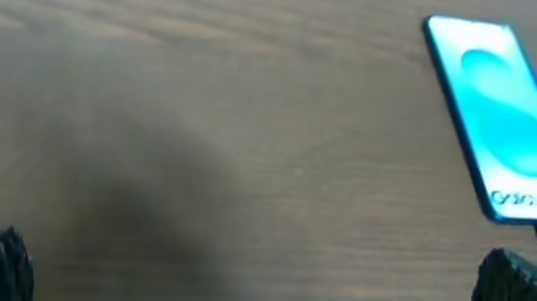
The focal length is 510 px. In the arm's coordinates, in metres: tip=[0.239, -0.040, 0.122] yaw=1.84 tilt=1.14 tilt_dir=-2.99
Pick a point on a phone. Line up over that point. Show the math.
Phone: at (526, 176)
Going straight down, the gripper lands: below the picture
Offset right in the picture ~ 0.200 m
Offset up in the picture ~ 0.120 m
Picture right, in the arm's axes = (cos(yaw), sin(yaw)) = (cos(1.84), sin(1.84)) = (-0.266, 0.964)
Picture up, in the arm's axes = (-sin(yaw), cos(yaw)) = (-0.964, -0.266)
Move = offset right * picture right + offset up * picture up = 0.200 * (-0.266, 0.964) + 0.120 * (-0.964, -0.266) = (-0.169, 0.161) m
Target = tip + move = (0.239, -0.040) + (-0.169, 0.161) = (0.070, 0.121) m
Length of the move = sqrt((-0.169)**2 + 0.161**2) = 0.233 m
Already lined up (within 0.02 m)? 0.233 >= 0.02, so no
